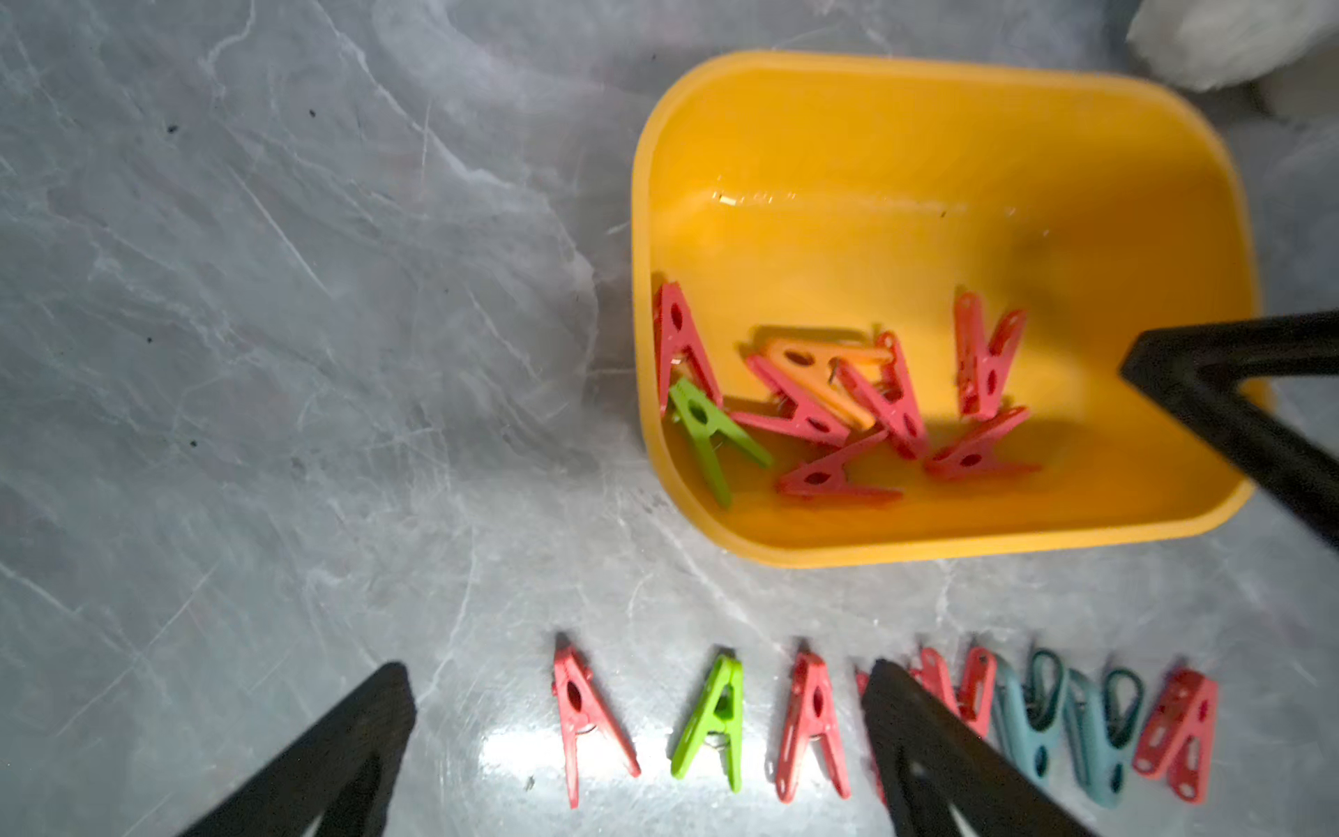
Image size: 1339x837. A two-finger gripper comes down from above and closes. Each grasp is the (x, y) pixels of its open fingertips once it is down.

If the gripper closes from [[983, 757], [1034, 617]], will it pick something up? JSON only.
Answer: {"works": true}

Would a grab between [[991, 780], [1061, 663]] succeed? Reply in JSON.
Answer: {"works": false, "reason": "slips"}

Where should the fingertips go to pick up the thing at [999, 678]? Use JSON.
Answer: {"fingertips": [[992, 773], [1033, 611]]}

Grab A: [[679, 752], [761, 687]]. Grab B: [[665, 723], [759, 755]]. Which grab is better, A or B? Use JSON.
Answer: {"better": "B", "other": "finger_hits_object"}

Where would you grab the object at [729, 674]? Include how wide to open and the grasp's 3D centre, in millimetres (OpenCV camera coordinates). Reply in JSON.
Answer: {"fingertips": [[668, 700], [766, 733]], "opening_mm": 46, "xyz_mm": [30, 121, 203]}

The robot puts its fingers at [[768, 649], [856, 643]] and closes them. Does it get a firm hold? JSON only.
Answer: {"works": false, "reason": "slips"}

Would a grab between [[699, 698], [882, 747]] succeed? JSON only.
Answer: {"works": false, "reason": "blocked"}

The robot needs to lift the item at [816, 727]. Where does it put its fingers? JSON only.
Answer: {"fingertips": [[760, 723], [861, 725]]}

